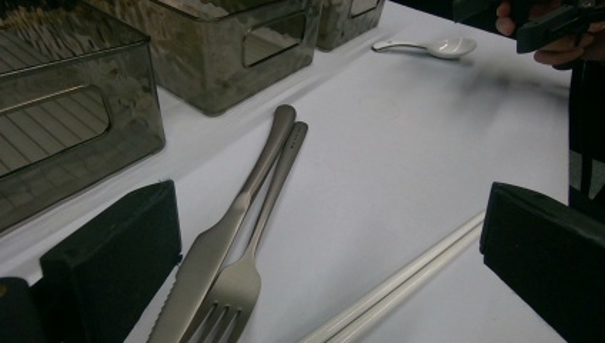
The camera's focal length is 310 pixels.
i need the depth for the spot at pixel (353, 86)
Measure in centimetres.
32.1
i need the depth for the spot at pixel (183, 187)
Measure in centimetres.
19.8
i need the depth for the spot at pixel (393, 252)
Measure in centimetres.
18.4
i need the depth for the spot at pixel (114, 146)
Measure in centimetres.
18.7
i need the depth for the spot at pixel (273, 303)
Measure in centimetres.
15.3
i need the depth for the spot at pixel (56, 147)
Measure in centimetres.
20.6
